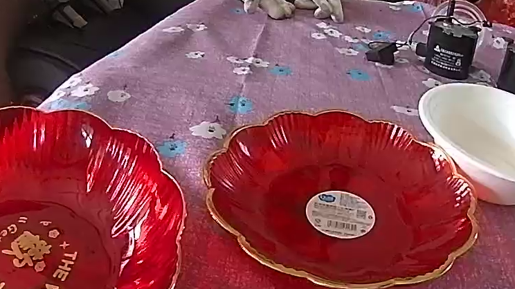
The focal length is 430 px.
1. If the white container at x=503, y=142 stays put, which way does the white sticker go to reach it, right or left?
right
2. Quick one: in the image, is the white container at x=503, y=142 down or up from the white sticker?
up
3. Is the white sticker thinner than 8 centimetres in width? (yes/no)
yes
